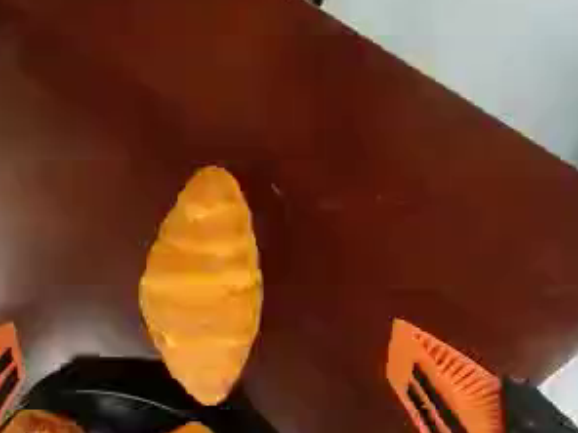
Tell me the distance from the viewpoint to the spot at pixel (x=49, y=262). Measure in centimeters.
27.8 cm
need distance the spot at pixel (x=49, y=416) to the spot at pixel (x=391, y=242)
Measure in centimeters.
25.7 cm
Distance of the spot at pixel (x=479, y=133) from the lens? Measure in centimeters.
23.6 cm
What's the 3D distance the spot at pixel (x=479, y=133) to the spot at pixel (x=157, y=196)? Measure in centimeters.
16.4 cm
camera to the spot at pixel (x=391, y=242) distance pls
Measure in centimeters.
25.6 cm
The spot at pixel (x=49, y=416) vs the spot at pixel (x=157, y=196): is the first one farther from the camera?
Yes
what depth is the spot at pixel (x=526, y=254) at
Measure in centimeters.
25.2 cm
How far away does the spot at pixel (x=2, y=67) sit from the point where this was shot? Measure in centimeters.
24.2 cm
